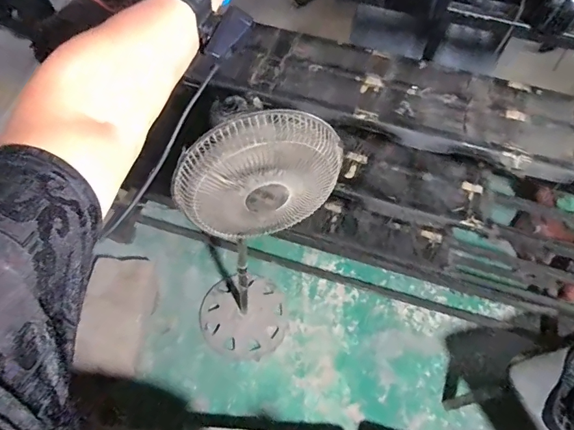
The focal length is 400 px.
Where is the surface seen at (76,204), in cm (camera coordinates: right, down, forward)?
(-13.3, -0.7, 24.9)

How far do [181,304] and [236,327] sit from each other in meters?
0.200

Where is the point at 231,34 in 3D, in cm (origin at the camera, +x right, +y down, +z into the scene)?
(-6.0, -19.5, 43.0)

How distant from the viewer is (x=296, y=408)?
118.2cm

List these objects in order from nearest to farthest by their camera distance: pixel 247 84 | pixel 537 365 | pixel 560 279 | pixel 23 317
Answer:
1. pixel 23 317
2. pixel 247 84
3. pixel 537 365
4. pixel 560 279

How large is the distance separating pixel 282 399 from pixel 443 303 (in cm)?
66.3

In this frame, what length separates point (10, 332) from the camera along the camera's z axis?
0.199 m

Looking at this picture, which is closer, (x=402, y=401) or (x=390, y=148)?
(x=390, y=148)

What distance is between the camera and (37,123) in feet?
0.894

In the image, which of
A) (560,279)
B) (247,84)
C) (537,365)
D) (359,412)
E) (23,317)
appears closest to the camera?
(23,317)

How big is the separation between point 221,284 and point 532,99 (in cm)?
103.9

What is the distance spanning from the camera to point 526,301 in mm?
1380

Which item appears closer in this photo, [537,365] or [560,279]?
[537,365]

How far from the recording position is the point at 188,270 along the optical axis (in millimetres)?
1381

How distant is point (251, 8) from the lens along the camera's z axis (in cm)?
88.5

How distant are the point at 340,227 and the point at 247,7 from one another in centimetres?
62.3

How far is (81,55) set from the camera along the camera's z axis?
327 mm

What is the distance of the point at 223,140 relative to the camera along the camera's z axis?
0.539 metres

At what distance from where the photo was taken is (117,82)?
14.25 inches

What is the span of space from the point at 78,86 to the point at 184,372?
1.050 metres

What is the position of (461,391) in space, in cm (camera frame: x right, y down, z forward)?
(55.6, 56.2, 124.9)

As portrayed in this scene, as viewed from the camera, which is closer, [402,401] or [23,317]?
[23,317]

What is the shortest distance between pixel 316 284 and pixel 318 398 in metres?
0.380
